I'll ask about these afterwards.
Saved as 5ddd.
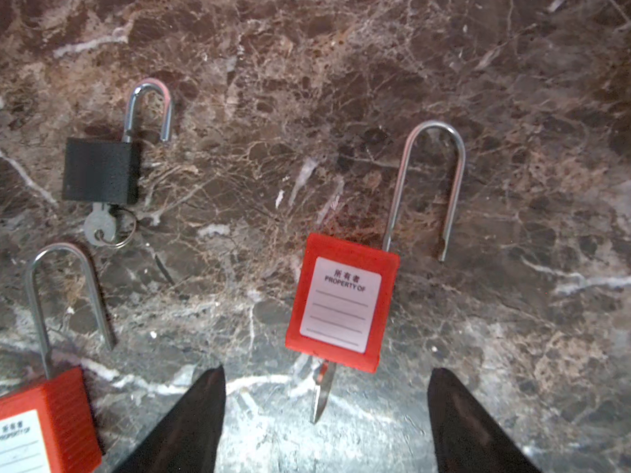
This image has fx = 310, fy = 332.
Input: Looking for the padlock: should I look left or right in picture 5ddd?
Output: Left
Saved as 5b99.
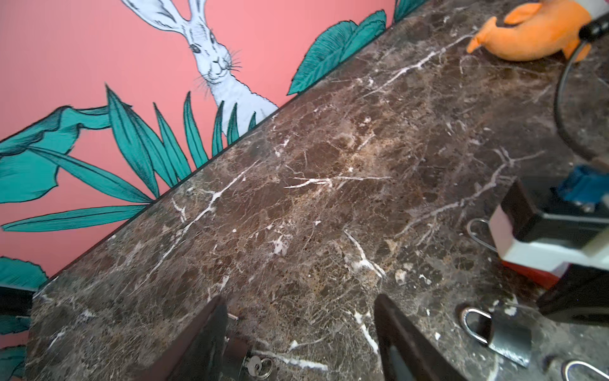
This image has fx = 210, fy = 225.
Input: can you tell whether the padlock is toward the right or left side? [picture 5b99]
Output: Right
